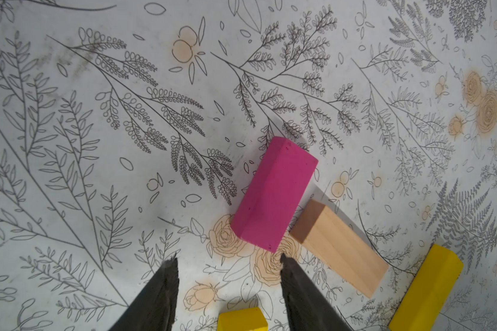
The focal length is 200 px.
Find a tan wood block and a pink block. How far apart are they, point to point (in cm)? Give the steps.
Tan wood block: at (321, 230), depth ≈ 13.3 cm
Pink block: at (263, 217), depth ≈ 11.7 cm
Offset across the image ≈ 4.3 cm
Depth offset = 13.3 − 11.7 = 1.6 cm
Total distance = √(offset across the image² + depth offset²) = √(4.3² + 1.6²) = 4.6 cm
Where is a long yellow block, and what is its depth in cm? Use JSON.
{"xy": [416, 314], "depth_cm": 18.5}
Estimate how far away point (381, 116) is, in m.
0.157
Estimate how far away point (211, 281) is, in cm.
12.6
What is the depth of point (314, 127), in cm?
13.8
